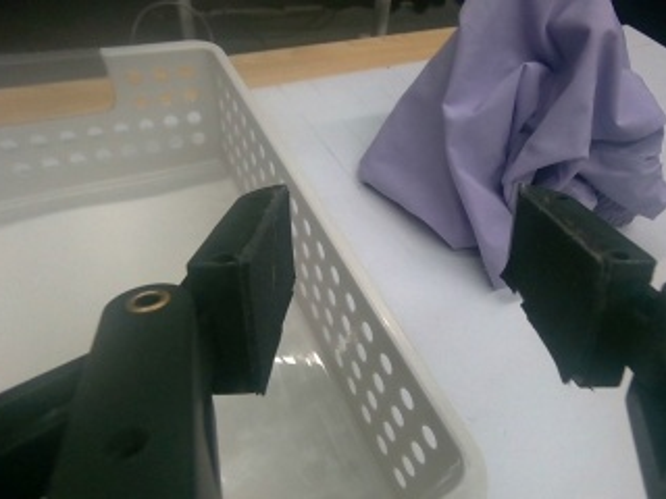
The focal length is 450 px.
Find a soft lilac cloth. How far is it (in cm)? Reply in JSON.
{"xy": [527, 109], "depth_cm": 28.0}
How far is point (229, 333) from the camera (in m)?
0.080
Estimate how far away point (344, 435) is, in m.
0.217
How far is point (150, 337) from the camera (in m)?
0.067
